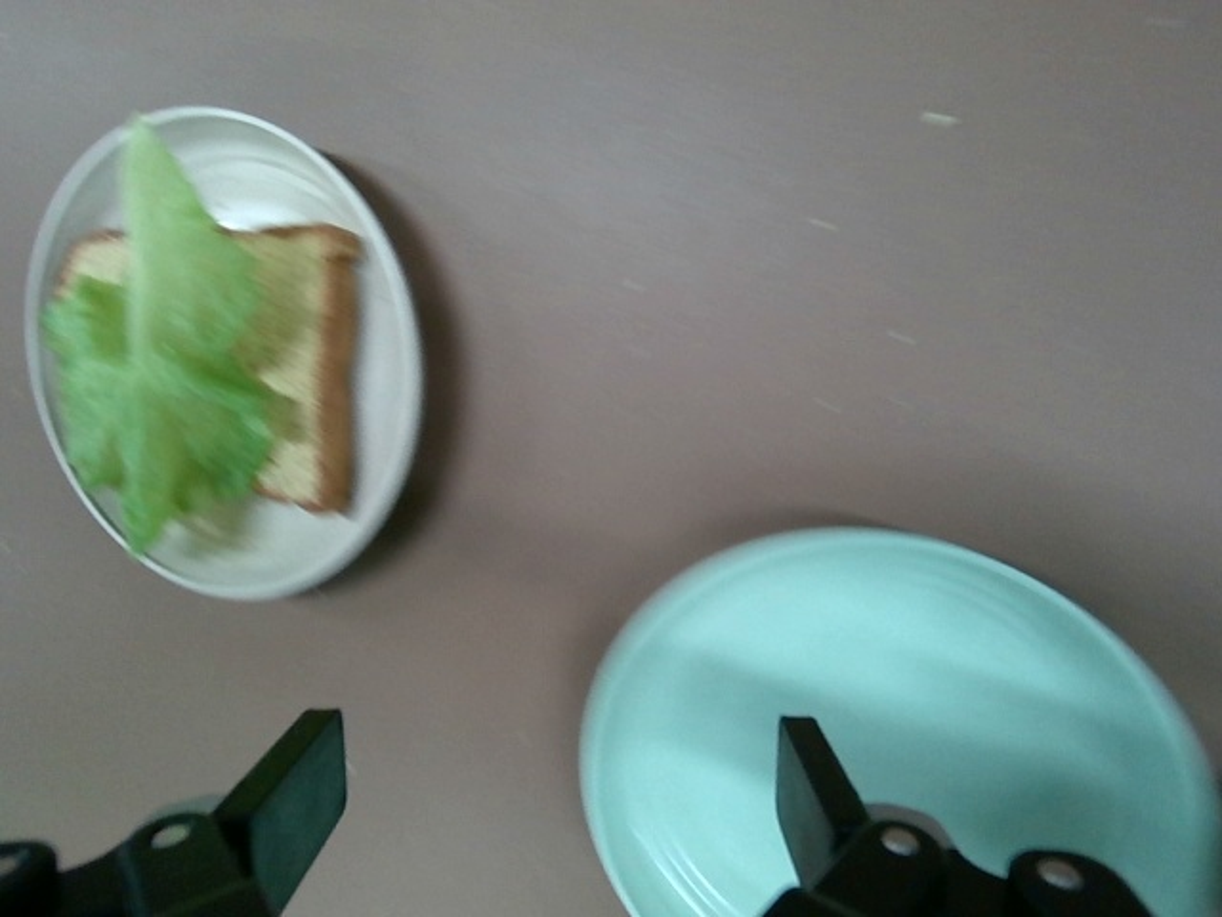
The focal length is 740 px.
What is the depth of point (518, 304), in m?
0.286
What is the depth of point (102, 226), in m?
0.316
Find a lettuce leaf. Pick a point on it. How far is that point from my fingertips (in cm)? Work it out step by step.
Where the fingertips would meet: at (567, 731), depth ~ 16.4 cm
Lettuce leaf: at (163, 411), depth ~ 29.4 cm
Ahead = object depth - fingertip depth = 29.4 - 16.4 = 13.0 cm
Right of the fingertips ~ -17.1 cm
Down from the fingertips ~ -8.0 cm
Distance = sqrt(ahead**2 + right**2 + down**2) = sqrt(13.0**2 + (-17.1)**2 + (-8.0)**2) = 22.9 cm
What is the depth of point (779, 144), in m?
0.249
